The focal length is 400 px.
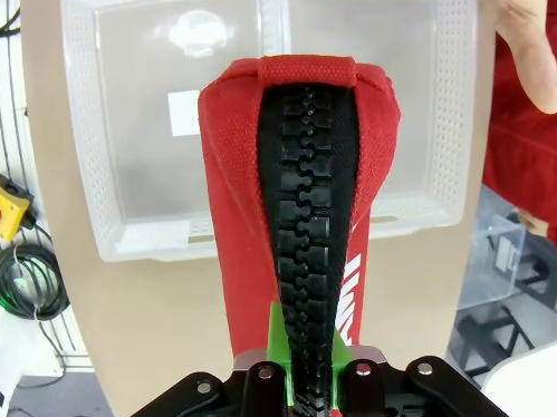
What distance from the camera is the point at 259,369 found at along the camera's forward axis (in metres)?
0.10

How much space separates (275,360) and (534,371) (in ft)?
3.01

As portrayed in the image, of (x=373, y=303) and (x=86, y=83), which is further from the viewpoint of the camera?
(x=373, y=303)

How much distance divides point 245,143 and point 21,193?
2.044 ft

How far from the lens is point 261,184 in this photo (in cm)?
10.4

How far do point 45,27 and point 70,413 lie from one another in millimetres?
2050

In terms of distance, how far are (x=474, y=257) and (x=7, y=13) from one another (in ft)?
5.80

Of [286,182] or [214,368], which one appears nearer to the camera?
[286,182]

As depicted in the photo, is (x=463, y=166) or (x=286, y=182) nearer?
(x=286, y=182)

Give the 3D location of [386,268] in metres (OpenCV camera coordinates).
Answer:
(0.154, 0.085, 0.561)

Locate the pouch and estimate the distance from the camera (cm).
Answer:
(299, 216), 10.0 cm

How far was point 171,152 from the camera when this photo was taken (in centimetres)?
46.1

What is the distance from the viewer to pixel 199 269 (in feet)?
1.72

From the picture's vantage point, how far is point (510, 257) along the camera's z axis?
1551 millimetres

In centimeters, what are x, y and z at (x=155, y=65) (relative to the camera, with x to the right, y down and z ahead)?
(-13.8, -15.9, 42.0)

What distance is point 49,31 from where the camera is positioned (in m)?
0.39

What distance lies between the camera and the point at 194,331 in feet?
1.84

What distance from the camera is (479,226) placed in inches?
60.75
